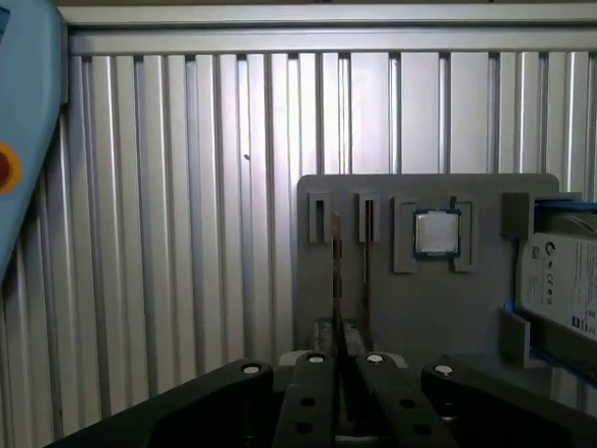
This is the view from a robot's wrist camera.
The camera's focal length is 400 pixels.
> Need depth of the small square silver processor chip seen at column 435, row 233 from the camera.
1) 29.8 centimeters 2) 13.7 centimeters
1
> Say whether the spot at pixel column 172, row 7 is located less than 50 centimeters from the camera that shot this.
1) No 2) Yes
2
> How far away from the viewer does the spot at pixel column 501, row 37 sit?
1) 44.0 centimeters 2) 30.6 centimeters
2
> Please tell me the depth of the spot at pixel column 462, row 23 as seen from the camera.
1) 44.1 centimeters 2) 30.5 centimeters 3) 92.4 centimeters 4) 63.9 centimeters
2
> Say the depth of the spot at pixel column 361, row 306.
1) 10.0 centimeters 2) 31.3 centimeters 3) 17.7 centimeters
2
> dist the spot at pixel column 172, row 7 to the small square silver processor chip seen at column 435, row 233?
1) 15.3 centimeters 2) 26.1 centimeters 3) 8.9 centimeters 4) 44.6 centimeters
2
